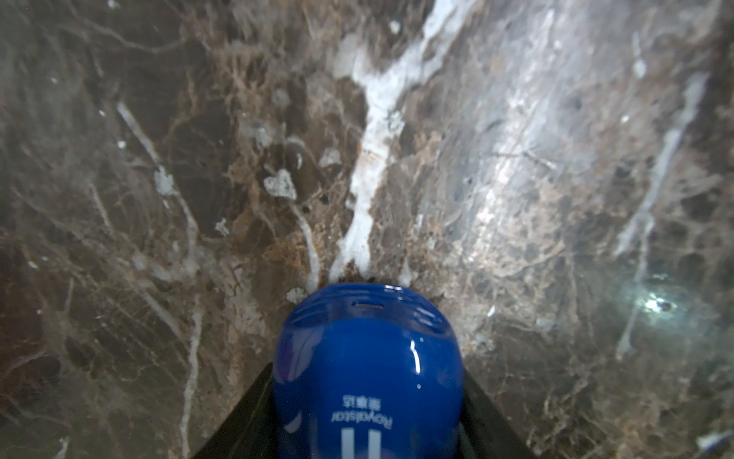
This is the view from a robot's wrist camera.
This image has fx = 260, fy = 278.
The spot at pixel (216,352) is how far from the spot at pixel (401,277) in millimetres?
My estimate is 80 millimetres.
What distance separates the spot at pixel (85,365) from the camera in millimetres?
It's 111 millimetres away.
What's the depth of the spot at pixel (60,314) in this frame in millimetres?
That's 104 millimetres.
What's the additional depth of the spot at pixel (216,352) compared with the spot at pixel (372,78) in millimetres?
About 31 millimetres.
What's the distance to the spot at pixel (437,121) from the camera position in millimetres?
Approximately 74 millimetres.
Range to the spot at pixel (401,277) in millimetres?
The depth is 88 millimetres.
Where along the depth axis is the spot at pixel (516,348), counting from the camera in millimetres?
It's 92 millimetres away.
